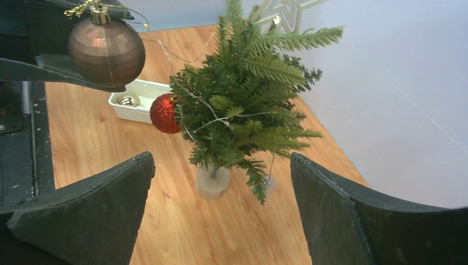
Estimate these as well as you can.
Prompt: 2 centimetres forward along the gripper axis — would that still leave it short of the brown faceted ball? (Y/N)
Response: Y

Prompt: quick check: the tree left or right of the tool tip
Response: right

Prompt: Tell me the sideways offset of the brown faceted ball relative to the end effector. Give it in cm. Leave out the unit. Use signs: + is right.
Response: -7.1

